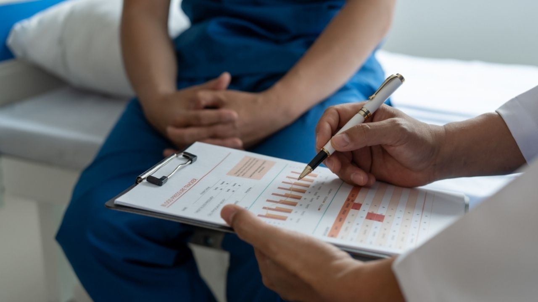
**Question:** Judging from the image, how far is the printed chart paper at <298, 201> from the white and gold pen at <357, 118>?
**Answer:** 10.4 centimetres

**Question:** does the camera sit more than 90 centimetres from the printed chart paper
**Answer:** no

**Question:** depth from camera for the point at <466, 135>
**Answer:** 74.1 centimetres

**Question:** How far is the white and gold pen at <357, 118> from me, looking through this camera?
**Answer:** 72.3 centimetres

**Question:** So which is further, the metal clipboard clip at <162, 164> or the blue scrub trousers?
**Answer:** the blue scrub trousers

